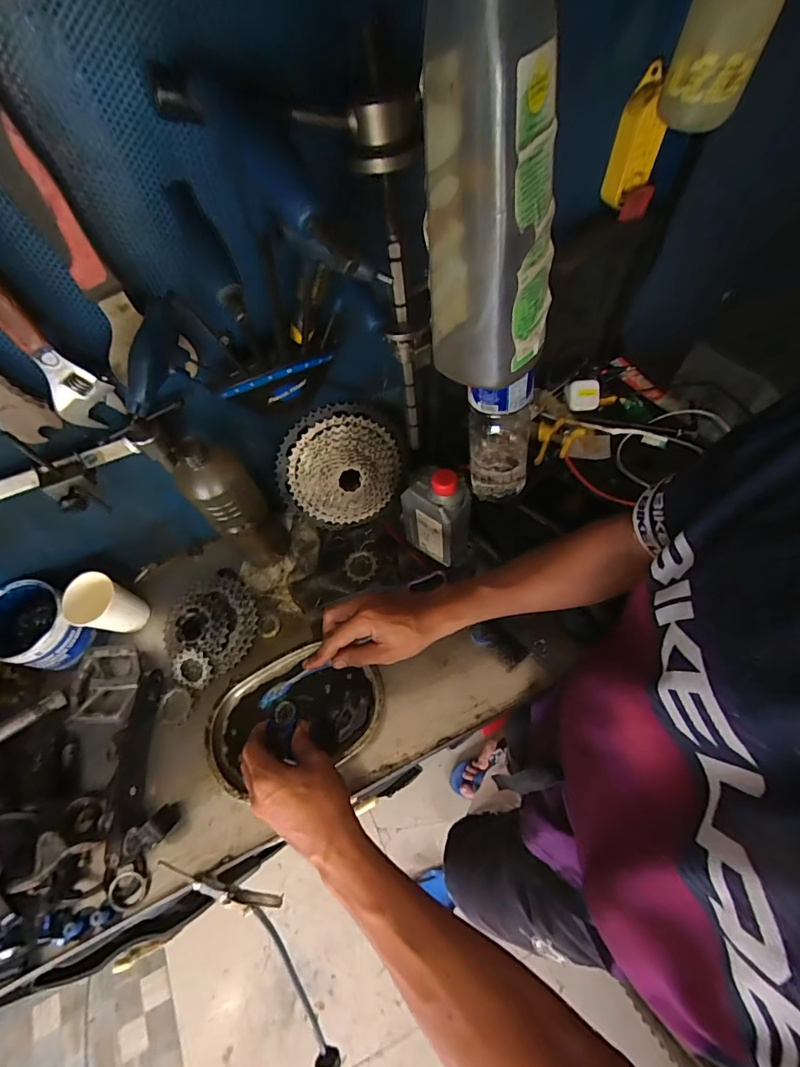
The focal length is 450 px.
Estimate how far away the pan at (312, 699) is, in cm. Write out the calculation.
Opposite edges: (206, 746), (382, 684)
Physical size across the line of sight ≈ 24.1 cm
Apparent size = √((382 - 206)² + (746 - 684)²) = 187 px
Depth = focal length × physical size / apparent size = 450 × 24.1 / 187 = 58.0 cm
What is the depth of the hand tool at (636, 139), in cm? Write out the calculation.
Opposite edges: (663, 62), (620, 218)
Physical size across the line of sight ≈ 17.9 cm
Apparent size = √((663 - 620)² + (218 - 62)²) = 162 px
Depth = focal length × physical size / apparent size = 450 × 17.9 / 162 = 49.7 cm
